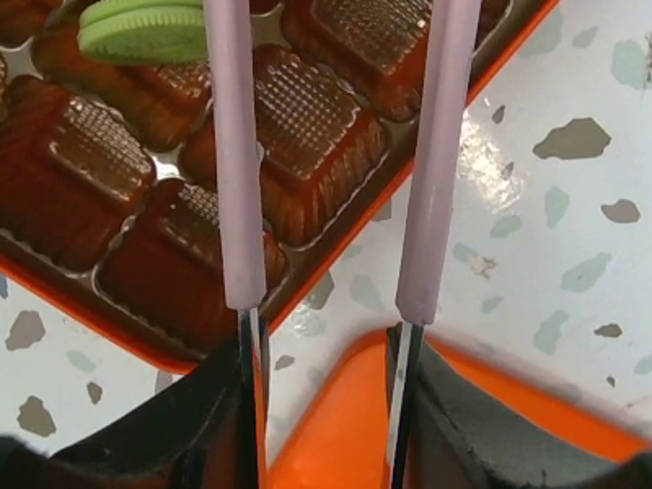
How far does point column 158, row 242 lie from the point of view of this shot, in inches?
about 7.6 inches
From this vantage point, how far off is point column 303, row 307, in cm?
about 23.8 centimetres
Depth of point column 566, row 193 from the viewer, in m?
about 0.220 metres
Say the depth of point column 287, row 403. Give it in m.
about 0.254 metres
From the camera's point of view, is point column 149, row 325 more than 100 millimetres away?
yes
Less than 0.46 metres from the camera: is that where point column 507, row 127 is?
yes
